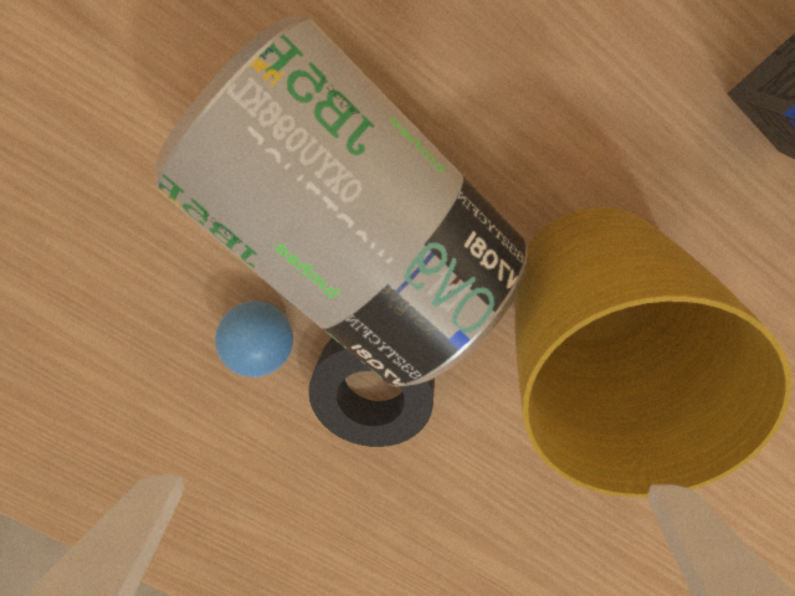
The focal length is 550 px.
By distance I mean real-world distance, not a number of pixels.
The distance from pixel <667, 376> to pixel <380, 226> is 13.1cm.
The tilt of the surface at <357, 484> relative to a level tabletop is 0°.
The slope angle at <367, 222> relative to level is 22°.
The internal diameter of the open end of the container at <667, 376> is 7.1cm.
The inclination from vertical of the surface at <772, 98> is 0°.
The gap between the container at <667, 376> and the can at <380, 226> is 0.6cm.
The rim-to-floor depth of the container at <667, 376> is 8.4cm.
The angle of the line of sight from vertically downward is 29°.
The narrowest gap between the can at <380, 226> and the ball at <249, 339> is 3.2cm.
